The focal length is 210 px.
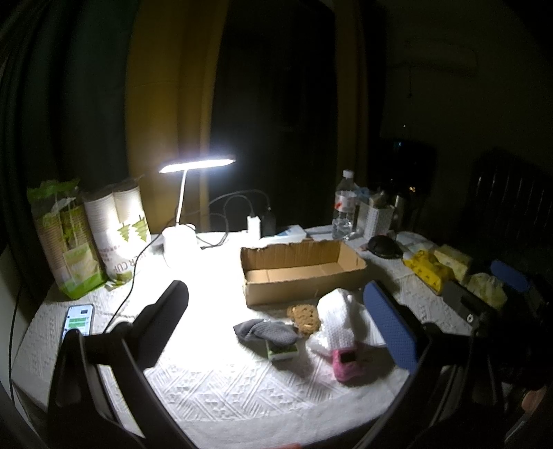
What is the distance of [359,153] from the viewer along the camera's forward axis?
1151 millimetres

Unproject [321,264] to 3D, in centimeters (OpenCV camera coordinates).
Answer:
(12.3, 10.8, 53.4)

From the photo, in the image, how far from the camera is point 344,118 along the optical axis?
1029mm

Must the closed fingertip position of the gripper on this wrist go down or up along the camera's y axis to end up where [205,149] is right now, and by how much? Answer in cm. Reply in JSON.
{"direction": "up", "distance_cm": 27.2}

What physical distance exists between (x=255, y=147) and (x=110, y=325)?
0.776 meters

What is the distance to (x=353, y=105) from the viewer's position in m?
0.993

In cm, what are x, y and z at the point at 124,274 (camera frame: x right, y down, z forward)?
(-34.7, 12.0, 38.9)

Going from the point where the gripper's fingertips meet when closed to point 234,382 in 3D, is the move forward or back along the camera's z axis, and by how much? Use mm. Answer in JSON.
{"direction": "forward", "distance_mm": 110}

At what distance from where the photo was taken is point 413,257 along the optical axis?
1.747 ft

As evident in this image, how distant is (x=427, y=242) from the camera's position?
55.4 centimetres

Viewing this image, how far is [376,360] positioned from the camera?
0.273 metres

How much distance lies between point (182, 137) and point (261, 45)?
59.5cm

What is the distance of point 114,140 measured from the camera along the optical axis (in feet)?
1.568

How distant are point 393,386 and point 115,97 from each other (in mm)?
950

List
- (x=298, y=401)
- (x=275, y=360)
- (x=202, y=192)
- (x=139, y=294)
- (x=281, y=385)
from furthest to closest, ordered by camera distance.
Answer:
(x=202, y=192), (x=139, y=294), (x=275, y=360), (x=281, y=385), (x=298, y=401)

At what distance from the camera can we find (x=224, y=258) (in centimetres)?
54.5

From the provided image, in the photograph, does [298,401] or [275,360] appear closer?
[298,401]

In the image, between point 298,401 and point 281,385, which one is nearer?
point 298,401

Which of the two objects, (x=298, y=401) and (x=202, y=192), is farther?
(x=202, y=192)

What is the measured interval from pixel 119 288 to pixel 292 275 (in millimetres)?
414

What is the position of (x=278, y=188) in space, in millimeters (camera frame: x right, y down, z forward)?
(17, -156, 944)

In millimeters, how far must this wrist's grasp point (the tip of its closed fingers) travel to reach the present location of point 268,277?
359

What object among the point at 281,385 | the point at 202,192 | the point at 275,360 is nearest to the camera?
the point at 281,385

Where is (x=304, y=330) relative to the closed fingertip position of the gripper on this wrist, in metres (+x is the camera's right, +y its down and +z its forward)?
(0.050, 0.146, 0.192)

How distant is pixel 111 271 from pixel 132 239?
9.6cm

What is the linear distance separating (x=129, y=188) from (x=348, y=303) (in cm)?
49.8

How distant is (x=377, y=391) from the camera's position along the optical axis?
218 millimetres
